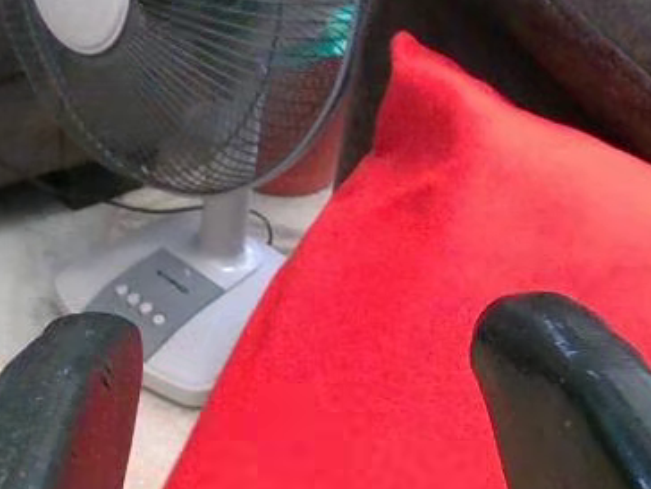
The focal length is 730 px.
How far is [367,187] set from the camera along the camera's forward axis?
327 mm

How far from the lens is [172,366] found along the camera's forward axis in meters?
0.668

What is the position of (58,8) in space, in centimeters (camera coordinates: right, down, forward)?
(-17.8, -15.6, 47.3)

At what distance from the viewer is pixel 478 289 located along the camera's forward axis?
259 millimetres

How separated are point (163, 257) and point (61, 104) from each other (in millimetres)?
244

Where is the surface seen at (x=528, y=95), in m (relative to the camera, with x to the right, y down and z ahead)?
(0.088, -0.065, 0.331)

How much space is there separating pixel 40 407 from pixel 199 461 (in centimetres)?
24.7

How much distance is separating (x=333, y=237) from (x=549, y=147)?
0.095 metres

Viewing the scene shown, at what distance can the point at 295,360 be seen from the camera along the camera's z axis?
0.290 meters

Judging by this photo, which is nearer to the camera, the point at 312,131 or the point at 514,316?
the point at 514,316

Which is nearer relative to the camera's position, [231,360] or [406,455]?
[406,455]

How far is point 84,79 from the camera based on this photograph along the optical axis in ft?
1.609

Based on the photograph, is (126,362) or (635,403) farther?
(126,362)

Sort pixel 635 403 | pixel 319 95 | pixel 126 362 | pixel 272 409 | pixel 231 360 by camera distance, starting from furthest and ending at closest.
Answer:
pixel 319 95
pixel 231 360
pixel 272 409
pixel 126 362
pixel 635 403

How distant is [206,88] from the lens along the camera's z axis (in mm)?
502

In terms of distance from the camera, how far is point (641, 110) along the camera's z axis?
0.975ft

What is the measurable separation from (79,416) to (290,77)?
438 millimetres

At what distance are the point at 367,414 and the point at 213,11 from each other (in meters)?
0.324

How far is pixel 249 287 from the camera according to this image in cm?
74.5

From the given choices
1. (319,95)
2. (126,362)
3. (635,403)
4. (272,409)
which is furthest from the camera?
(319,95)

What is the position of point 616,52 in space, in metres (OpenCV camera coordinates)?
(0.112, -0.074, 0.295)

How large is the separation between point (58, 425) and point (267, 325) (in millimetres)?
250

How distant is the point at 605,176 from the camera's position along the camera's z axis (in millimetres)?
269
